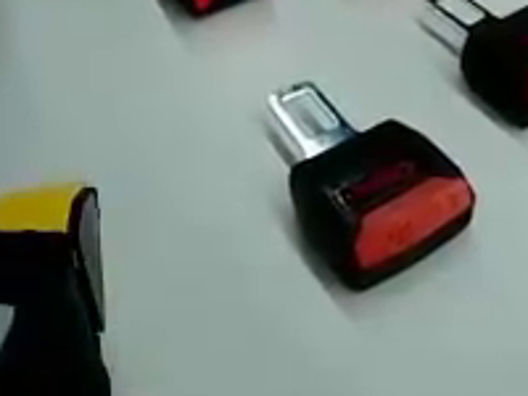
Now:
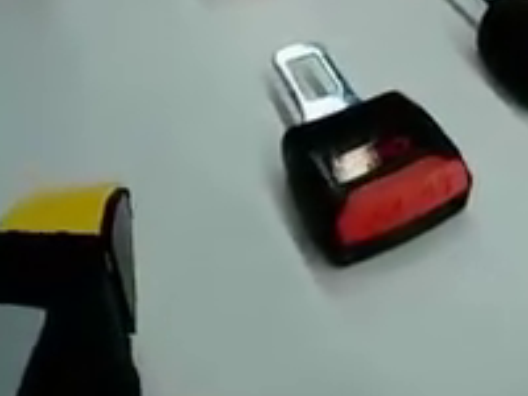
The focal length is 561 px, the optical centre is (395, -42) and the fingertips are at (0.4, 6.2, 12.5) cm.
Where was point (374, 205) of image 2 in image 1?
[386, 229]
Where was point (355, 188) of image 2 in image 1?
[367, 215]
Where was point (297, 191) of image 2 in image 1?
[308, 224]
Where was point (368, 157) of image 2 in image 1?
[376, 184]
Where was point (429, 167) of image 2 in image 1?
[434, 188]
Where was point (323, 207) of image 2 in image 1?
[338, 235]
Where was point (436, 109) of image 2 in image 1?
[434, 133]
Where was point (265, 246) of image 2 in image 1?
[282, 281]
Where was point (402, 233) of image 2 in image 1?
[414, 254]
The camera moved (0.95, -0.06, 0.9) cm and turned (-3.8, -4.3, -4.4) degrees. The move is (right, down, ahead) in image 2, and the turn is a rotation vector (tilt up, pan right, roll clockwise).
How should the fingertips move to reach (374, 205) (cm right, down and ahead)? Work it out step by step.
Match in image 1: (386, 229)
Lens distortion: large, but it mostly cancels out here
Corrected for the turn = (386, 229) rotated by (3.8, 4.3, 4.4) degrees = (409, 185)
Disparity in x = 409 - 374 = 35 px
Pixels from centre = 409 - 395 = 14 px
Depth = (focal length × move right - pixels from centre × move ahead) / disparity = (561 × 0.95 - 14 × 0.9) / 35 = (532.95 - 12.6) / 35 = 520.35 / 35 = 14.9 cm
Right of the camera ≈ -0.6 cm
Down from the camera ≈ 7.1 cm
Offset = (right, down, depth) - fingertips = (-0.6, 7.1, 14.9) - (0.4, 6.2, 12.5) = (-1.0, 0.9, 2.4) cm
Between the fingers? no
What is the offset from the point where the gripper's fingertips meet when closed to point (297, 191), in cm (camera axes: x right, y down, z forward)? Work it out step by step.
Match in image 1: (308, 224)
Lens distortion: too large to triangulate
Estimated depth ≈ 17.3 cm
Right of the camera ≈ -3.3 cm
Down from the camera ≈ 7.7 cm
Offset = (right, down, depth) - fingertips = (-3.3, 7.7, 17.3) - (0.4, 6.2, 12.5) = (-3.7, 1.5, 4.8) cm
Between the fingers? no
